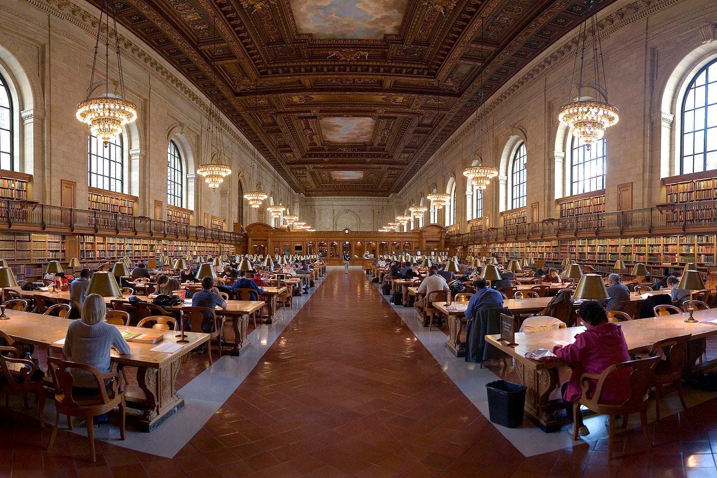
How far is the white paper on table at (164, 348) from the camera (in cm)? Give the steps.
Opposite edges: (149, 350), (183, 345)
Actual span ≈ 31.6 cm
Span in the image = sqrt((183 - 149)^2 + (350 - 345)^2) = 34 px
Focal length ≈ 380 px
Distance from the camera = focal length * actual span / span in the image = 380 * 31.6 / 34 = 353.2 cm
